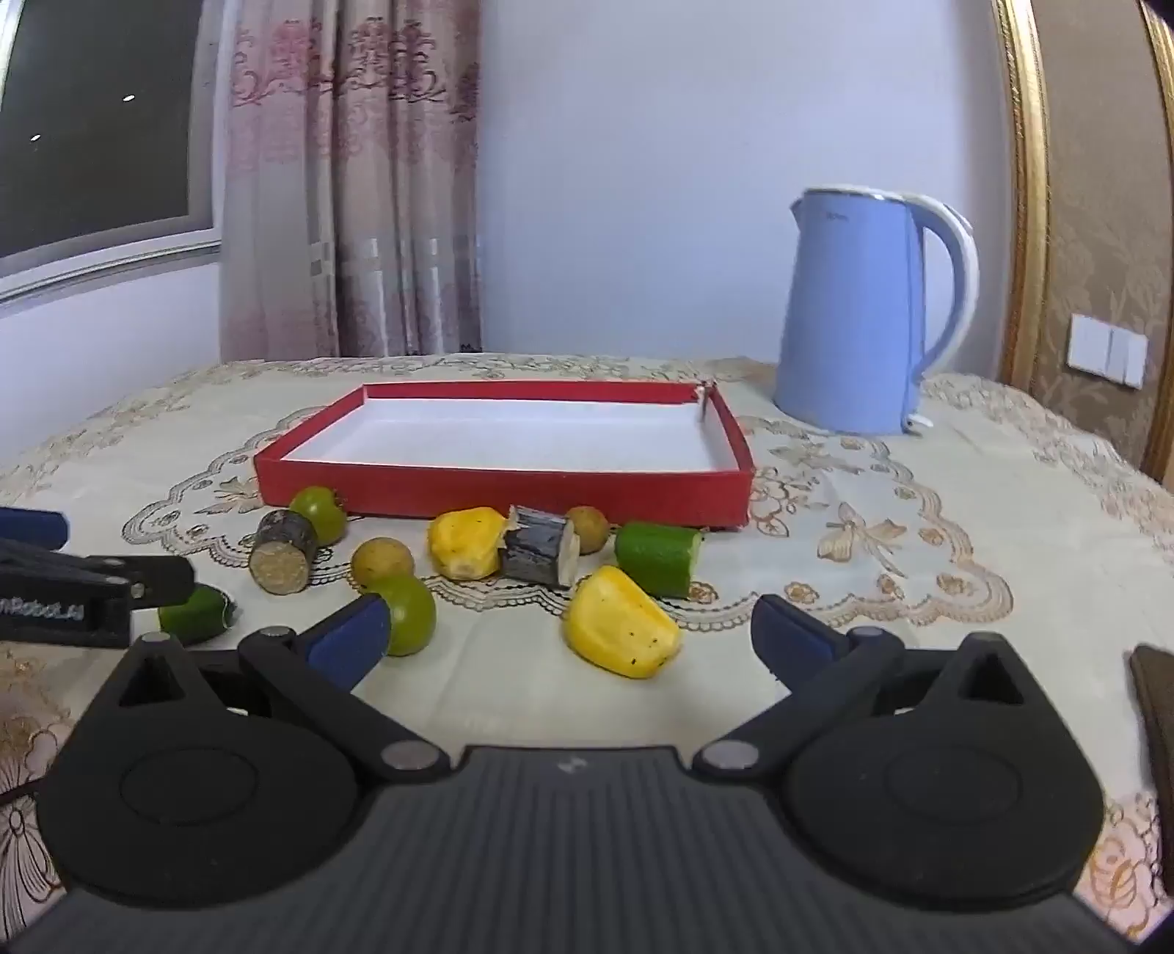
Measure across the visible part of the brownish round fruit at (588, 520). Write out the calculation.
True size ≈ 2.5 cm
Edges: (582, 505), (599, 549)
Size in the image = √((599 - 582)² + (549 - 505)²) = 47 px
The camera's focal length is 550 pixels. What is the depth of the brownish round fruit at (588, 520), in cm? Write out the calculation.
Distance = focal length · true size / size in the image = 550 · 2.5 / 47 = 29.3 cm
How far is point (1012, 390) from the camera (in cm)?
63.3
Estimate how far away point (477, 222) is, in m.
1.35
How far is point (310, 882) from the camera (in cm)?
3.4
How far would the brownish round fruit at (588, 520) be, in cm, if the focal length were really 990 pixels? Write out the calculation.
Distance = focal length · true size / size in the image = 990 · 2.5 / 47 = 52.7 cm
